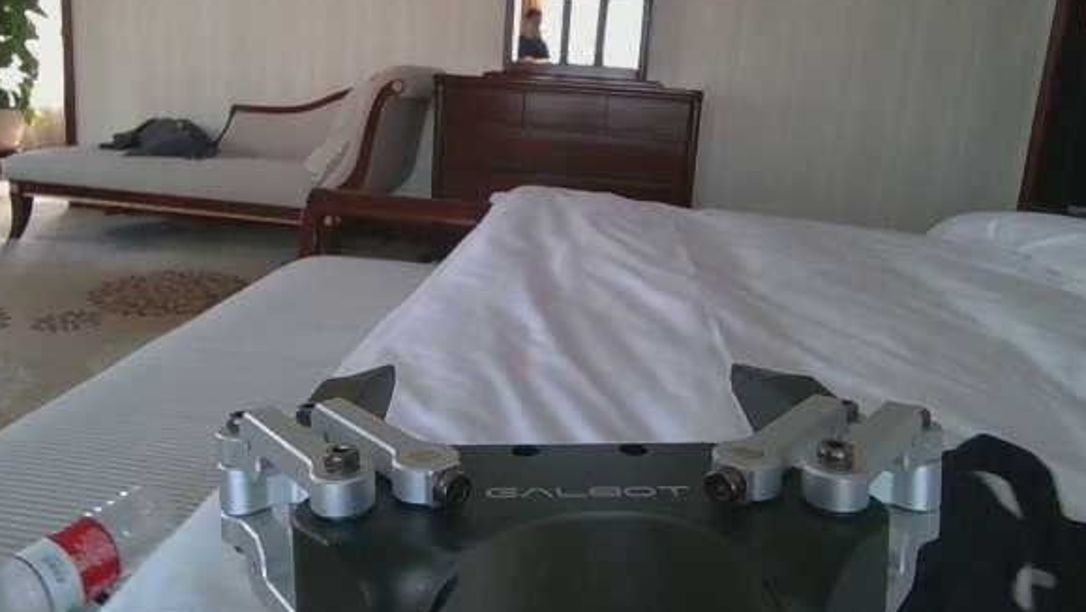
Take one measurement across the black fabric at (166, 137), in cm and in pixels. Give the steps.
Actual span ≈ 46.9 cm
Edge pixels: (115, 134), (211, 140)
Span in the image = sqrt((211 - 115)^2 + (140 - 134)^2) = 96 px
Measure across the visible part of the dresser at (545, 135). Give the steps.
Actual span ≈ 114.4 cm
Edge pixels: (435, 133), (696, 140)
Span in the image = sqrt((696 - 435)^2 + (140 - 133)^2) = 261 px
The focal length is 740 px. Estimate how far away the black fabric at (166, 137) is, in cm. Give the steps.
Depth = focal length * actual span / span in the image = 740 * 46.9 / 96 = 361.5 cm
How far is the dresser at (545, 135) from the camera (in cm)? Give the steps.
Depth = focal length * actual span / span in the image = 740 * 114.4 / 261 = 324.4 cm
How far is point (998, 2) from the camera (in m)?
3.364
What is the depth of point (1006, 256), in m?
1.443
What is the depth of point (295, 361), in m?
1.134
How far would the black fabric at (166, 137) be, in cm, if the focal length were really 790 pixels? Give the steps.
Depth = focal length * actual span / span in the image = 790 * 46.9 / 96 = 385.9 cm
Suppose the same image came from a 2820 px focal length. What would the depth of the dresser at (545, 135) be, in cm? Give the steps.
Depth = focal length * actual span / span in the image = 2820 * 114.4 / 261 = 1236.0 cm
